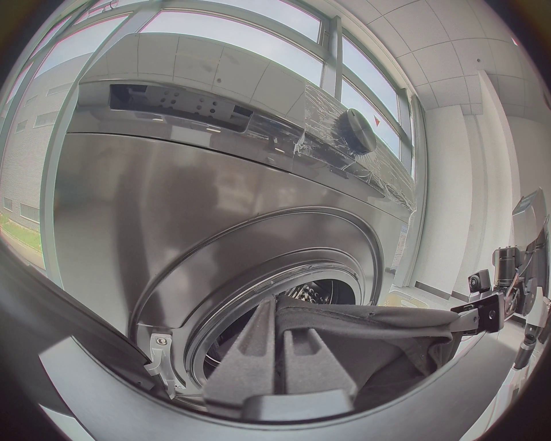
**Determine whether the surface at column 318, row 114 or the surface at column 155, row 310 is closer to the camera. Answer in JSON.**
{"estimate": "surface at column 155, row 310"}

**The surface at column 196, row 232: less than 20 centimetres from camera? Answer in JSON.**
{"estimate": true}

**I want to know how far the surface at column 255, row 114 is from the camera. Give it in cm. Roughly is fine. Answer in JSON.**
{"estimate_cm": 10}

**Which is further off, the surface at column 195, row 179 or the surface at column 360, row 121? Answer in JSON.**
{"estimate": "surface at column 360, row 121"}

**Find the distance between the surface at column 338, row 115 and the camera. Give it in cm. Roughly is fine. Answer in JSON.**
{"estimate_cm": 15}

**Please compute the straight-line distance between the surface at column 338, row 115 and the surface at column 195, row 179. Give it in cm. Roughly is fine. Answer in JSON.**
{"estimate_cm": 17}

